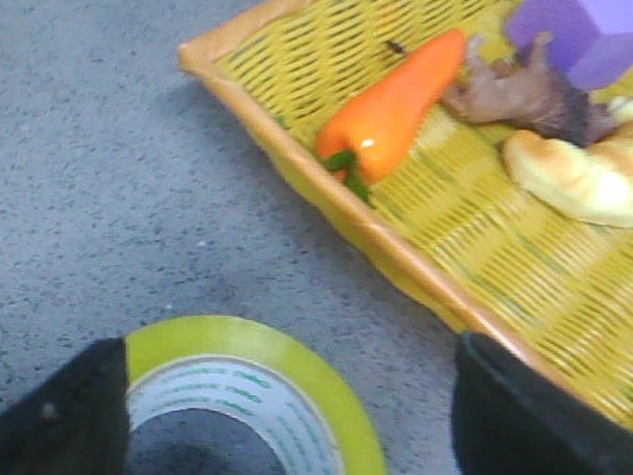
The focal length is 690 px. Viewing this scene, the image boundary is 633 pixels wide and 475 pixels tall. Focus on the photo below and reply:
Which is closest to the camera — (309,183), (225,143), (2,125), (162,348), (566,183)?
(162,348)

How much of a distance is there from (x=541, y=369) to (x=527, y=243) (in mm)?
122

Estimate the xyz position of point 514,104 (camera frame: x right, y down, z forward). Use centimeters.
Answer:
(11.1, -7.5, 39.1)

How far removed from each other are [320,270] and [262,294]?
1.28 inches

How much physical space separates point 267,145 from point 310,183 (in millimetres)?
26

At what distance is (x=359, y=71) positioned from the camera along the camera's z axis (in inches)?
15.16

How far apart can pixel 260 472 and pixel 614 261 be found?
0.227 metres

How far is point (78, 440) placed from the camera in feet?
0.290

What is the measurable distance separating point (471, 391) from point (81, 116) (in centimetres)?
27.2

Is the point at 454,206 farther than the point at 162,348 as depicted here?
Yes

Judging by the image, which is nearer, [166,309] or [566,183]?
[166,309]

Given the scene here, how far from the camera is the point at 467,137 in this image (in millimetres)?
395

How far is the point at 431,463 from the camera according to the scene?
0.292m

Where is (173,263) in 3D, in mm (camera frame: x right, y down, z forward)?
(-63, 11, 303)

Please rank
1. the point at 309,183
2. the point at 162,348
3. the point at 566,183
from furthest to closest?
the point at 566,183
the point at 309,183
the point at 162,348

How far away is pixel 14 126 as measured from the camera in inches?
12.35

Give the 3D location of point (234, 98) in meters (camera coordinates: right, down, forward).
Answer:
(-0.035, -0.058, 0.286)

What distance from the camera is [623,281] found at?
37.4cm

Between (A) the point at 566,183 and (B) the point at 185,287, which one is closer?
(B) the point at 185,287

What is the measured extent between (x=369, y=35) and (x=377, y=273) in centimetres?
13.6

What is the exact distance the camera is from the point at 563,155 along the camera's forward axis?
374 millimetres

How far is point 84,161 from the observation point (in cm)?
31.6

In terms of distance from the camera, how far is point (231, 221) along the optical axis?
1.062 feet
